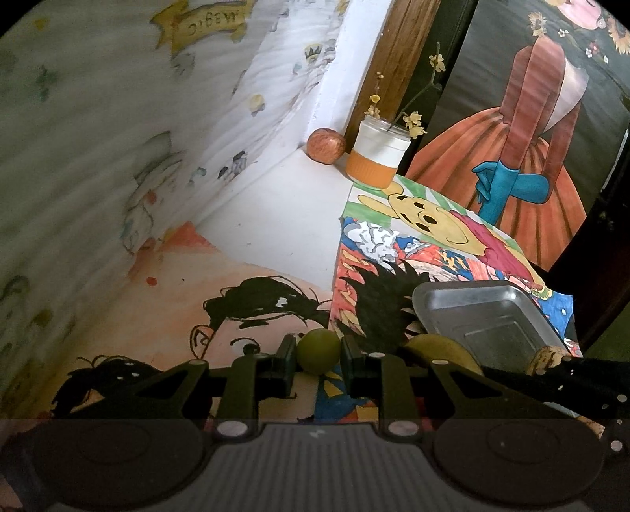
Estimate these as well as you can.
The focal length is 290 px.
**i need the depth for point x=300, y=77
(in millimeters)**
222 mm

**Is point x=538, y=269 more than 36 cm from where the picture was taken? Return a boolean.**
true

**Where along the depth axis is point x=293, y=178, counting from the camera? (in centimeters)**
37.5 cm

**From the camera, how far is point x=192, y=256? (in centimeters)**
19.4 cm

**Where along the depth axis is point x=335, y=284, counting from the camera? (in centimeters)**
23.4 cm

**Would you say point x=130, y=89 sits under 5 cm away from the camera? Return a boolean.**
false

